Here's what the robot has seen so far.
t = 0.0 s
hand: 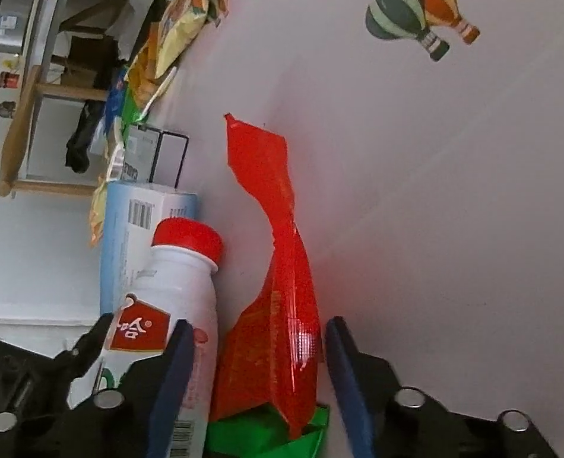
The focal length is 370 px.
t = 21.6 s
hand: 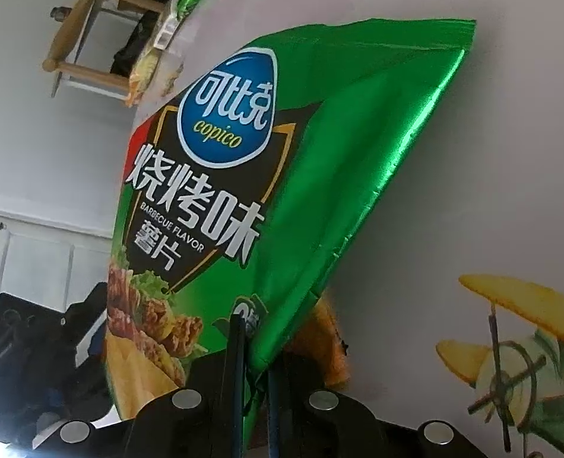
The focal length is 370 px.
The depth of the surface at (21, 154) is 159.4 cm.
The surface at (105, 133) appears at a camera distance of 195.5 cm.
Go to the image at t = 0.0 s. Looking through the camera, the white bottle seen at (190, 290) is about 17.9 cm away.
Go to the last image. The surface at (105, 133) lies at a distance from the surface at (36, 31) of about 93.6 cm.
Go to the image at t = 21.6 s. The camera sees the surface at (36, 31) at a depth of 173.4 cm.
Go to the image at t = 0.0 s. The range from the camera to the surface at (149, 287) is 17.4 cm.
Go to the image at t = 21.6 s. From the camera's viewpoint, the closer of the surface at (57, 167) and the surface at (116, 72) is the surface at (116, 72).
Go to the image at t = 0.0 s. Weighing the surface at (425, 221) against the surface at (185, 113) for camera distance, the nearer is the surface at (425, 221).
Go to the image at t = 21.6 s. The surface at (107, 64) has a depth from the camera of 185.1 cm.
